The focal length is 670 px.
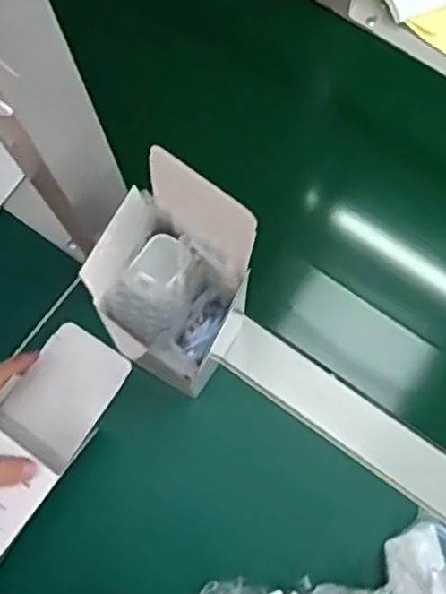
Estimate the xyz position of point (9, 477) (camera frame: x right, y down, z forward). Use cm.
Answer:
(-13.3, 11.0, 46.9)

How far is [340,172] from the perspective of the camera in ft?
4.076

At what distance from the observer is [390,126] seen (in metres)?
1.197

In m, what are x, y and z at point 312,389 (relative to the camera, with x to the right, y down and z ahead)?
(0.090, 0.088, 0.681)

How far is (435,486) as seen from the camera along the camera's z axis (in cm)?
62.9

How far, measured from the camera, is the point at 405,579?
19.55 inches

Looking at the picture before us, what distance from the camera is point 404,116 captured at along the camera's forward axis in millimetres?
1183

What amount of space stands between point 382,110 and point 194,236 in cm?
90.1

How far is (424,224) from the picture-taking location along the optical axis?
1235 millimetres

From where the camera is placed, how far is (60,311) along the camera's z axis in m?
0.575

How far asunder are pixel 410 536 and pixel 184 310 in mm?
247

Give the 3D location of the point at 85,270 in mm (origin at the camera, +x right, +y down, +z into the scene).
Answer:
(-75, -17, 384)

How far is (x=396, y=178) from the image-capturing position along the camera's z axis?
4.038ft

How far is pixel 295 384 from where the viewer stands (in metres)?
0.682
